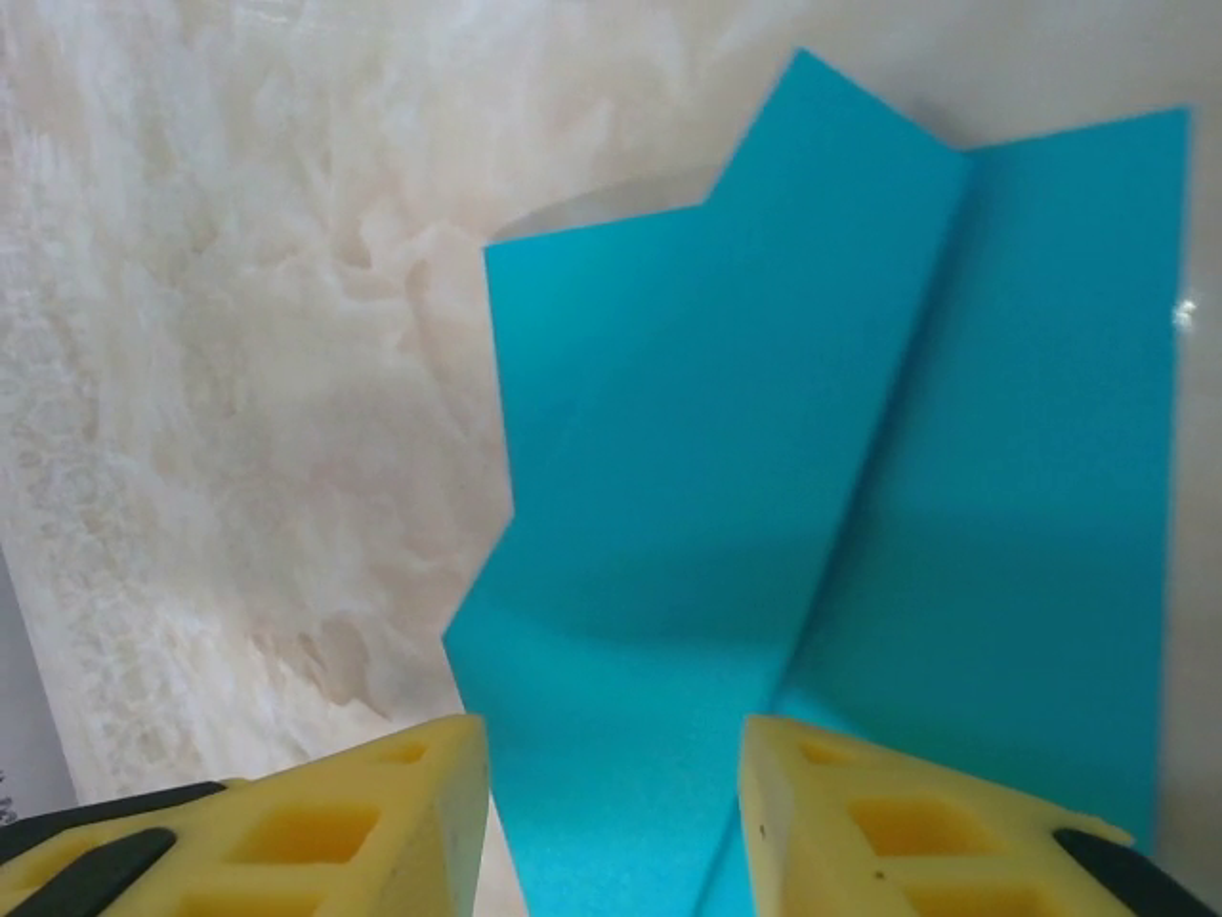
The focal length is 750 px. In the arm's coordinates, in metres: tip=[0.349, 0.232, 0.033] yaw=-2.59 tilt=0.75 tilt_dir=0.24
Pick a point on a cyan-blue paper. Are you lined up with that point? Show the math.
Cyan-blue paper: at (631, 619)
Where the gripper would land if lowered straight down: (695, 696)
Error right in the image ≈ -0.010 m
Error up in the image ≈ 0.010 m
Image right, in the arm's axes = (cos(yaw), sin(yaw)) = (cos(-2.59), sin(-2.59)) = (-0.852, -0.524)
Image up, in the arm's axes = (-sin(yaw), cos(yaw)) = (0.524, -0.852)
Move = error right · image right + error up · image up = -0.010 · (-0.852, -0.524) + 0.010 · (0.524, -0.852) = (0.014, -0.003) m
Target = tip + move = (0.349, 0.232) + (0.014, -0.003) = (0.363, 0.229) m
Distance to move = √(0.014² + (-0.003)²) = 0.014 m
Lined up (within 0.02 m)? 0.014 < 0.02, so yes
